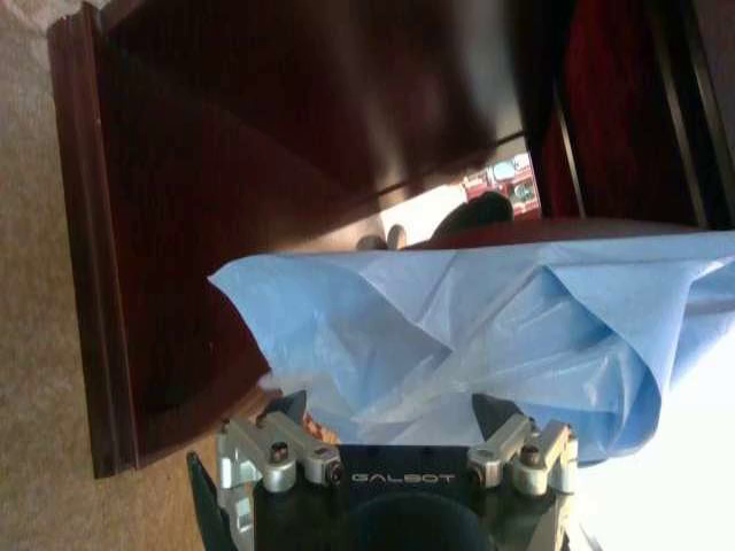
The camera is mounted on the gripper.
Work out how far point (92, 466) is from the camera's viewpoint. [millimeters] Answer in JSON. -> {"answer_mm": 450}
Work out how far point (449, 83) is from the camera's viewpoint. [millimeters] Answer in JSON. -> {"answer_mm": 798}
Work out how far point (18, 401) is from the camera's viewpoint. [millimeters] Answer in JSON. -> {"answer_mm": 397}
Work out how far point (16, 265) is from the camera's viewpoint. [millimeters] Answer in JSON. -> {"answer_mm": 416}
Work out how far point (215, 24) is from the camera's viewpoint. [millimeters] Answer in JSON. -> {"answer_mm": 498}
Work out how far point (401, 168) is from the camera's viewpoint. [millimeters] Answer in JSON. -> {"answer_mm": 1153}
